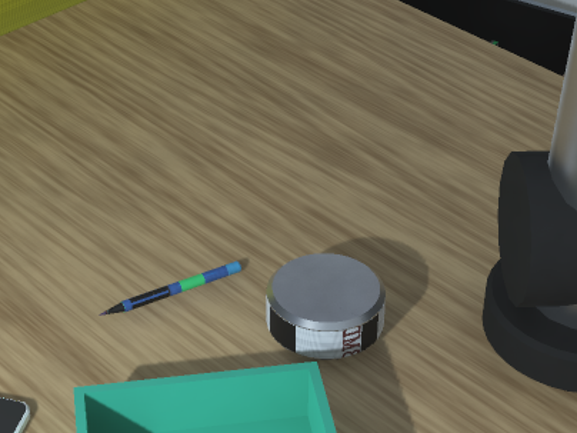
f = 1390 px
(1) Camera-to-can at <326, 306> range?
(A) 1890 millimetres
(B) 975 millimetres
(C) 259 millimetres
(D) 503 millimetres
Solution: (B)
(2) Camera-to-pen at <174, 287> range?
(A) 1032 millimetres
(B) 494 millimetres
Solution: (A)
(3) Camera-to-surface at <96, 409> range?
(A) 1404 millimetres
(B) 2195 millimetres
(C) 898 millimetres
(D) 574 millimetres
Solution: (C)
(4) Camera-to-surface at <27, 342> range?
(A) 3514 millimetres
(B) 993 millimetres
(C) 528 millimetres
(D) 1868 millimetres
Solution: (B)
(5) Camera-to-surface at <469, 165> range?
(A) 1176 millimetres
(B) 2401 millimetres
Solution: (A)
(6) Camera-to-surface at <170, 392> range?
(A) 900 millimetres
(B) 1260 millimetres
Solution: (A)
(7) what is distance of the surface at <50, 310> to the camera
(A) 504 millimetres
(B) 2067 millimetres
(C) 4185 millimetres
(D) 1021 millimetres
Solution: (D)
(8) What distance is the surface at <469, 212> from the camera at?
(A) 538 millimetres
(B) 1123 millimetres
Solution: (B)
